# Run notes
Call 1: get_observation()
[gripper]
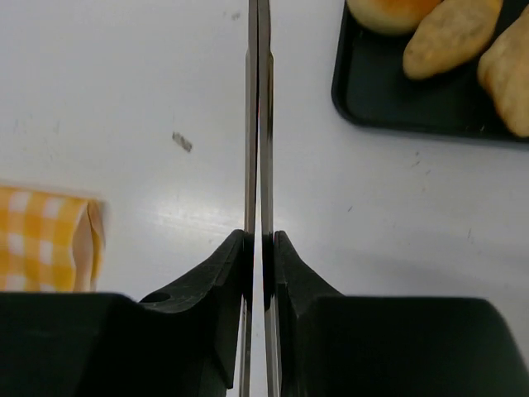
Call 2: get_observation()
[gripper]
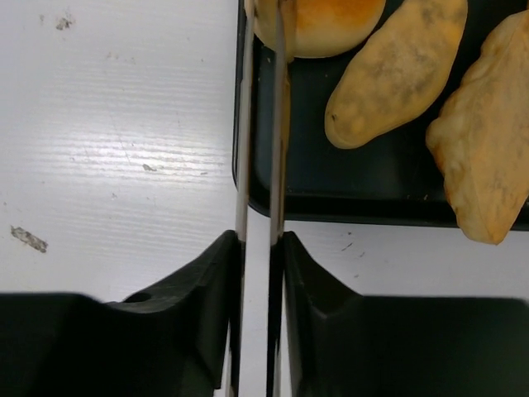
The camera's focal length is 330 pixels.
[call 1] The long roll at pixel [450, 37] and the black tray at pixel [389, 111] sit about 85 mm from each other.
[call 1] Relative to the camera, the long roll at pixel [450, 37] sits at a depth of 305 mm.
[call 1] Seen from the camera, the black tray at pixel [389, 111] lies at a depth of 342 mm.
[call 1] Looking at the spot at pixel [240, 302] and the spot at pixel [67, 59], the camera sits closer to the spot at pixel [240, 302].
